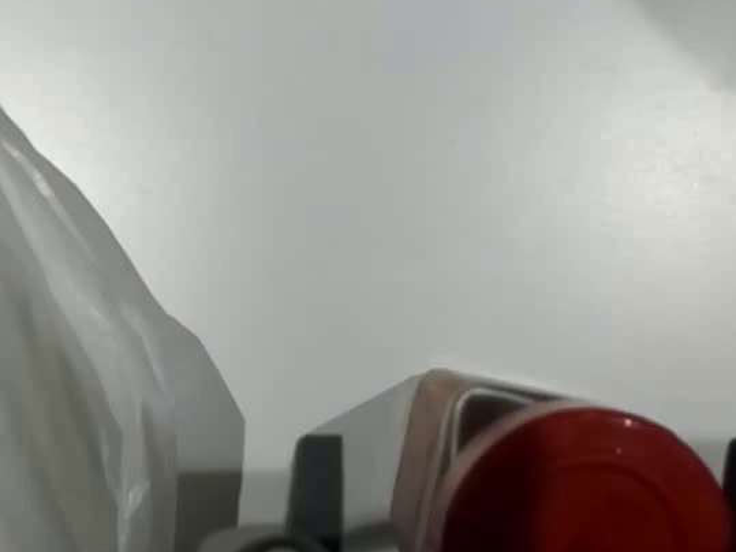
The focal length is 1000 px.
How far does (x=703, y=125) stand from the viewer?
25.9cm

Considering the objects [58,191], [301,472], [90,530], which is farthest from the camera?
[58,191]

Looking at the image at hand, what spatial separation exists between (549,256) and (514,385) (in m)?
0.034

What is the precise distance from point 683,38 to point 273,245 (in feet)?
0.381

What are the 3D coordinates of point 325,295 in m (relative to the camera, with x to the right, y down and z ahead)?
(-0.011, 0.005, 0.255)

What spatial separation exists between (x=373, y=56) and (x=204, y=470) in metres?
0.113

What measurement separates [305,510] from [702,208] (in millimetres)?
163

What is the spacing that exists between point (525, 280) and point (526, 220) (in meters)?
0.015

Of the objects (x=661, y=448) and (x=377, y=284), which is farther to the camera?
(x=377, y=284)

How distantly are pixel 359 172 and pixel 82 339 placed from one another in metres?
0.082

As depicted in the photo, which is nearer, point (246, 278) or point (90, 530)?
point (90, 530)

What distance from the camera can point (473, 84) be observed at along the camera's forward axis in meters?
0.258

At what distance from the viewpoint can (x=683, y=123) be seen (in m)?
0.259

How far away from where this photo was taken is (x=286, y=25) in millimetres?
258

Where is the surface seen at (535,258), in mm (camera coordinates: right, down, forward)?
(43, -4, 257)

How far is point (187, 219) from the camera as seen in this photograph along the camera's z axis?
0.255m

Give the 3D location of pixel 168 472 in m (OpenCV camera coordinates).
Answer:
(-0.045, 0.044, 0.222)

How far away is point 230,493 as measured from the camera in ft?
0.824

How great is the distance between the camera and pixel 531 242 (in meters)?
0.257

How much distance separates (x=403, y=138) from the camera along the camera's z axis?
257 mm

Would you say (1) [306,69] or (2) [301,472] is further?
(1) [306,69]

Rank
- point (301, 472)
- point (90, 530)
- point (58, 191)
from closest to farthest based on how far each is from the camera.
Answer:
point (301, 472), point (90, 530), point (58, 191)

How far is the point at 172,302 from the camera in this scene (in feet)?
0.832
